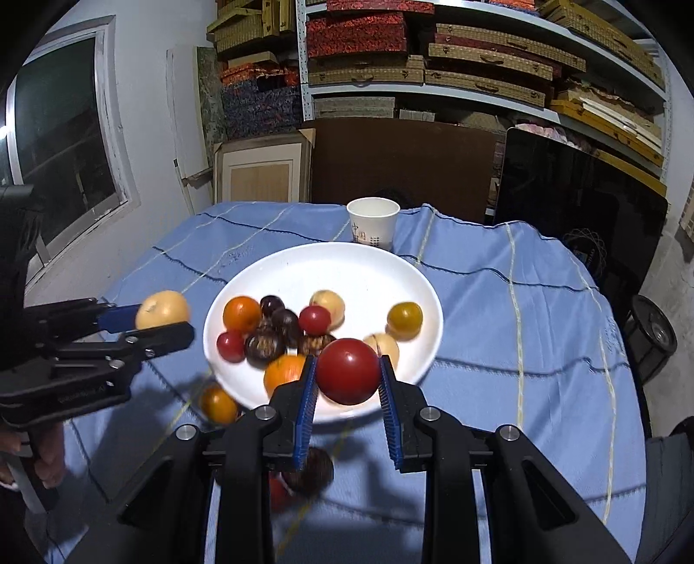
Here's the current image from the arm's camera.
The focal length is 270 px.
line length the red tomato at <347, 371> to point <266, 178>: 53.5 inches
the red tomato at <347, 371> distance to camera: 4.0 inches
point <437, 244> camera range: 16.3 inches
